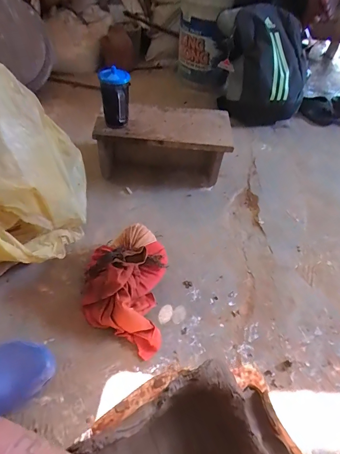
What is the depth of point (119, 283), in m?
0.568
